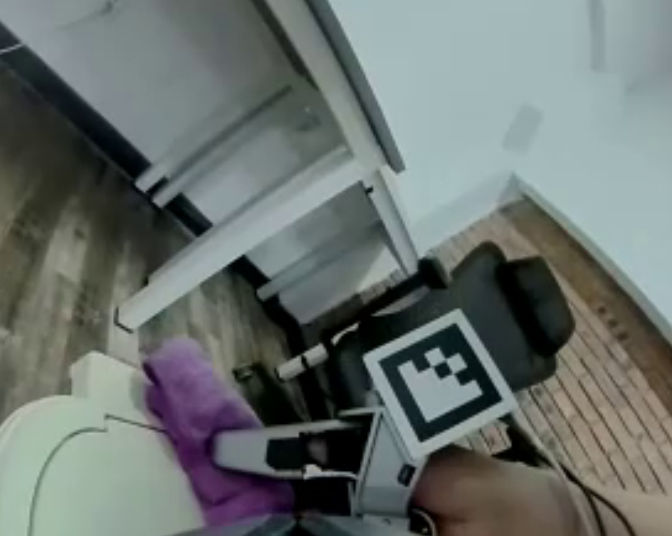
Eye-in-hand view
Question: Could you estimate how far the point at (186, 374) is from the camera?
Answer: approximately 10.0 in

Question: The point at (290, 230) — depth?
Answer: approximately 69.1 in

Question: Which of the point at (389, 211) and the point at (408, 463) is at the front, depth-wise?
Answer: the point at (408, 463)

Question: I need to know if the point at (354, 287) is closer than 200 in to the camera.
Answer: yep

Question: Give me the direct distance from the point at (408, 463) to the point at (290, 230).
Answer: approximately 63.9 in

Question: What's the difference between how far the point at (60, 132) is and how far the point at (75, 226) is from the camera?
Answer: approximately 6.3 in

